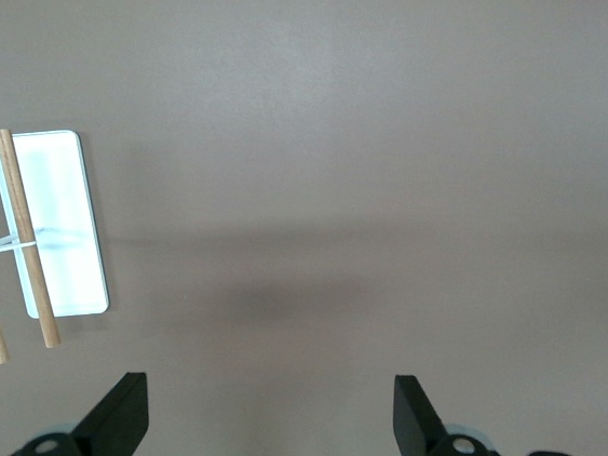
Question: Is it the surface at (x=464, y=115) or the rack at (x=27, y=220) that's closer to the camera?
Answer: The rack at (x=27, y=220), I think.

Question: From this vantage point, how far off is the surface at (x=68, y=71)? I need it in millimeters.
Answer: Roughly 497 mm.

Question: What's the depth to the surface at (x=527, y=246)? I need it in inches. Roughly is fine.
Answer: The depth is 22 in.

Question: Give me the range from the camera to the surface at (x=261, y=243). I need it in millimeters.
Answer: It's roughly 551 mm from the lens.

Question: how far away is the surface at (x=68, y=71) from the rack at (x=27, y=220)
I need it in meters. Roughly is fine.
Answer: The distance is about 0.19 m.

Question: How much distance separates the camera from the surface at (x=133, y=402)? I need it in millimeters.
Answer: Somewhere near 137 mm.

